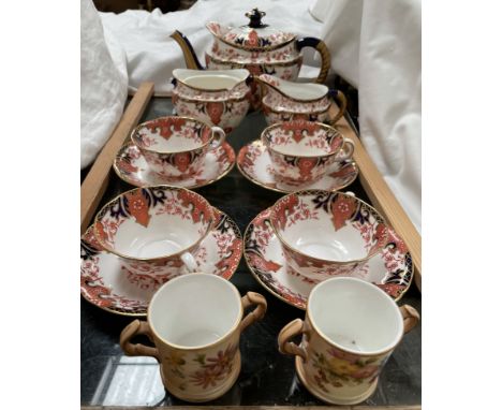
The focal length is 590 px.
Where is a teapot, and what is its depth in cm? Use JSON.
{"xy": [255, 50], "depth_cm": 75.7}
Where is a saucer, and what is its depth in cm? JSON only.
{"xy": [299, 286], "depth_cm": 52.1}
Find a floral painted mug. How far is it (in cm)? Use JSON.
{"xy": [195, 334], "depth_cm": 48.0}
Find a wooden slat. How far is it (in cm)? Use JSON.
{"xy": [383, 198], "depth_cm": 62.6}
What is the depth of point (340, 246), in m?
0.574
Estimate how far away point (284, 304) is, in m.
0.514
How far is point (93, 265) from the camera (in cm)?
52.1
